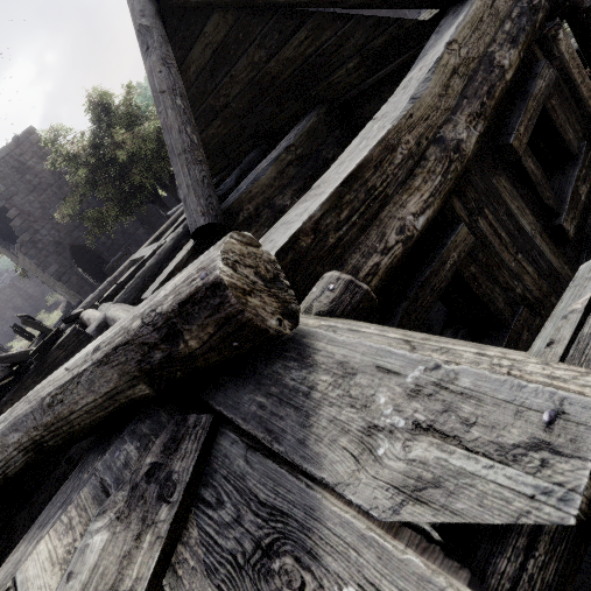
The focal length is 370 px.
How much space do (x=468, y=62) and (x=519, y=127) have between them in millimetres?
786

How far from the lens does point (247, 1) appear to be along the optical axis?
202 inches

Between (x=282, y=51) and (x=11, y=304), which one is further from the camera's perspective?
(x=11, y=304)

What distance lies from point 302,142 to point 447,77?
8.31ft

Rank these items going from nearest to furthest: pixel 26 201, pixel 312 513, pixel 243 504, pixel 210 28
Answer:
pixel 312 513 → pixel 243 504 → pixel 210 28 → pixel 26 201

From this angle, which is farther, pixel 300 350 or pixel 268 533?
pixel 300 350

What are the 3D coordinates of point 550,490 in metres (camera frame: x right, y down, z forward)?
(0.53, 0.41, 0.81)

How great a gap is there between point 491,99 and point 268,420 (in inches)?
141

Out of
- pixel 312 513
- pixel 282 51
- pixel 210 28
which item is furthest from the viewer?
pixel 210 28

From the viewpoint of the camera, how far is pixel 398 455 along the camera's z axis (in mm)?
1024

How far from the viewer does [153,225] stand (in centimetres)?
2542

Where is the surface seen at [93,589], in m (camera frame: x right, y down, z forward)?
(-0.66, 0.96, 1.18)

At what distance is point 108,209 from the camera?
16.7m

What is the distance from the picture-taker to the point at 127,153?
51.3 ft

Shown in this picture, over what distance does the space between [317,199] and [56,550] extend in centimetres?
232

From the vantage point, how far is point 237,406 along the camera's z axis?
1457 millimetres

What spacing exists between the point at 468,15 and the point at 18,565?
16.8ft

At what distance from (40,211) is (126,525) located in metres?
24.4

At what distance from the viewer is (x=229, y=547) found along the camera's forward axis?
1.11 meters

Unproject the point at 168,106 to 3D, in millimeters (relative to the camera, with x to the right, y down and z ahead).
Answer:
(-1713, -2530, 4919)

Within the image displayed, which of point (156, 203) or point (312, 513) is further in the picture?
point (156, 203)

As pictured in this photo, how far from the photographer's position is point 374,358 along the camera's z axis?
1.28 metres

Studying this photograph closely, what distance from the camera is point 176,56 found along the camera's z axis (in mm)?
6904
